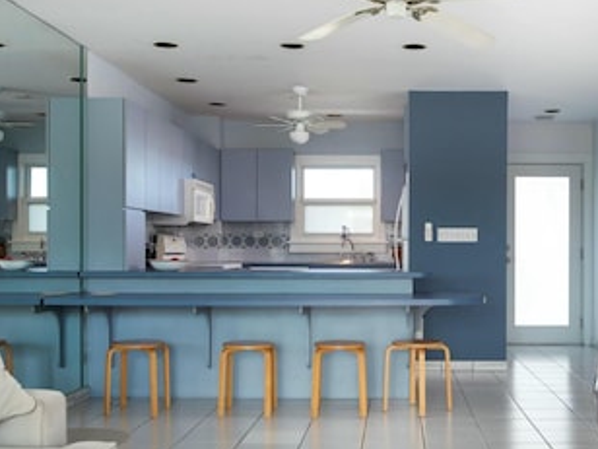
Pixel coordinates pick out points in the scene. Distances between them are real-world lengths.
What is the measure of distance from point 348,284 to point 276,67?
75.8 inches

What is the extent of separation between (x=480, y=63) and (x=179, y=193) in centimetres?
305

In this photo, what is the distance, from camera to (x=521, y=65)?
5.97 metres

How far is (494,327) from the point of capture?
691cm

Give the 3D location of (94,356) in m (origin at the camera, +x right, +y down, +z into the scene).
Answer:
(-1.43, 0.94, 5.79)

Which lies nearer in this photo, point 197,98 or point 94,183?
point 94,183

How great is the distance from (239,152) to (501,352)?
3729mm

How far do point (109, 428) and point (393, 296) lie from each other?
198cm

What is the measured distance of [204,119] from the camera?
9013mm

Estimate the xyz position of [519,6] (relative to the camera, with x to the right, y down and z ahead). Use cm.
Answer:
(130, -129, 460)

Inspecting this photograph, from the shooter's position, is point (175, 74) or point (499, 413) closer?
point (499, 413)

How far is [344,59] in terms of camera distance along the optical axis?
6016 mm

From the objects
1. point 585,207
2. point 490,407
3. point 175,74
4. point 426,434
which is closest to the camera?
point 426,434

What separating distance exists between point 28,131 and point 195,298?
4.87ft

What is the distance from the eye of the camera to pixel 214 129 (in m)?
9.09

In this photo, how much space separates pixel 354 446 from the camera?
4.23m

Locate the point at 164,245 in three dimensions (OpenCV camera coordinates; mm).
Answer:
(-1274, 210, 7840)

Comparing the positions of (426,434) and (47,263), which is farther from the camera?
(47,263)

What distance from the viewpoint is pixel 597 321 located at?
8167 millimetres

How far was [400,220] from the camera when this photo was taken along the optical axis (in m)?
7.85

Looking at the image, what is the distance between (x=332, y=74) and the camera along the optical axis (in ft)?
21.6

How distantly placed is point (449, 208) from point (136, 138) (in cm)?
271

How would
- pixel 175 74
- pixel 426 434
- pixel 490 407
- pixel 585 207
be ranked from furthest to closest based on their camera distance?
pixel 585 207 > pixel 175 74 > pixel 490 407 > pixel 426 434
